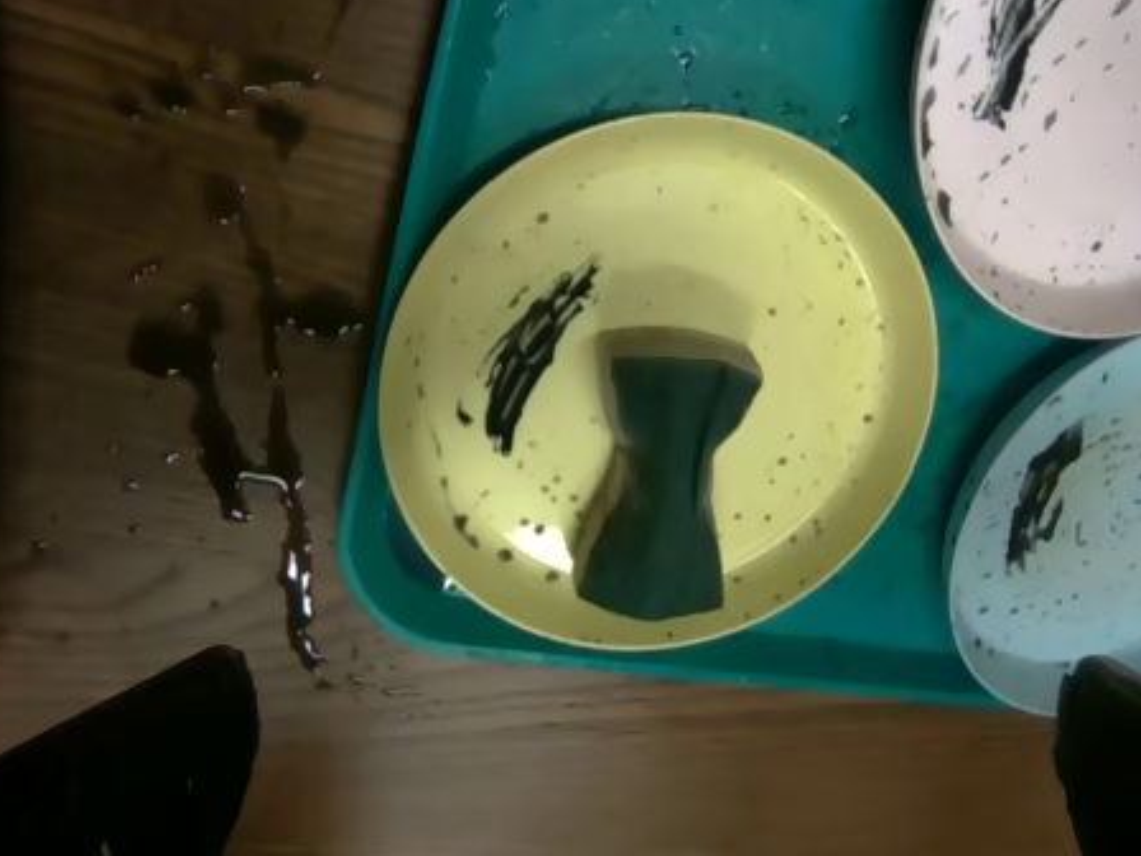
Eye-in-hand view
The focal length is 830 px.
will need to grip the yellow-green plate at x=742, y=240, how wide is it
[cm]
Roughly 18.6 cm.

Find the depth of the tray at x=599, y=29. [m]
Estimated at 0.243 m.

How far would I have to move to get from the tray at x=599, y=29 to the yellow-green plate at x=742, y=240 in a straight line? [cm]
That's roughly 7.8 cm.

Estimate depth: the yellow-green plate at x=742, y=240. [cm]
Roughly 27.2 cm from the viewpoint.

